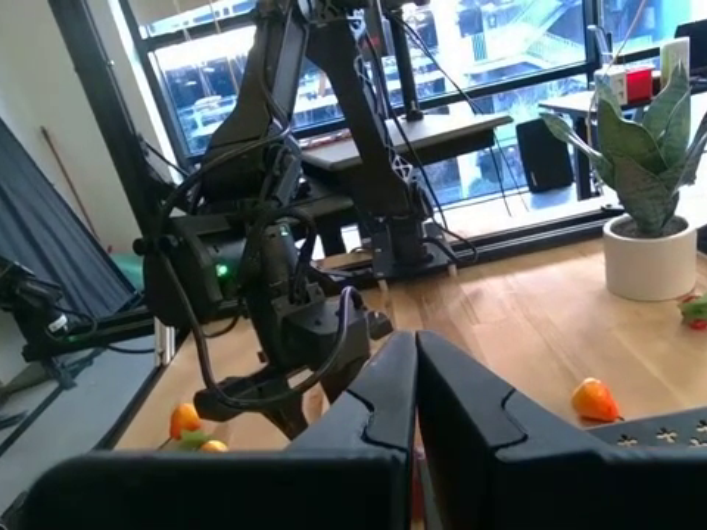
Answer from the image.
The camera's distance to the point at <541, 46> is greater than its distance to the point at <75, 298> by 0.60 m.
Between the point at <569, 384> and the point at <348, 407>, the one lying at greater depth is the point at <569, 384>.
Looking at the point at <586, 31> and the point at <22, 365>, what sits nearer the lens is the point at <22, 365>.
The actual distance between the point at <569, 384> and the point at <586, 31> is close to 3.66 m.
The point at <348, 407> and the point at <75, 298> are 3.13 m apart.
In this image, the depth of the point at <120, 47> is roughly 3.21 m.
